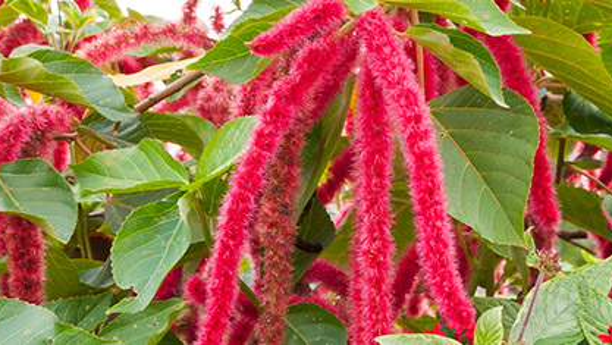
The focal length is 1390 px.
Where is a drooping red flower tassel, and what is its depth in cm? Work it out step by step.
Position in the image: (417, 165)
Endpoints: (374, 11), (463, 331)
Span in pixels = sqrt((463 - 374)^2 + (331 - 11)^2) = 332 px
Actual span ≈ 27.5 cm
Distance = focal length * actual span / span in pixels = 1390 * 27.5 / 332 = 115.1 cm
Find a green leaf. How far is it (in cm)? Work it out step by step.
Position in the image: (486, 162)
Endpoints: (471, 88), (504, 244)
Span in pixels = sqrt((504 - 471)^2 + (244 - 88)^2) = 159 px
Actual span ≈ 15.8 cm
Distance = focal length * actual span / span in pixels = 1390 * 15.8 / 159 = 138.1 cm
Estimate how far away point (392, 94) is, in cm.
116.3
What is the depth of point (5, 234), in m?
1.457
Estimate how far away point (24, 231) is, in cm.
145.8
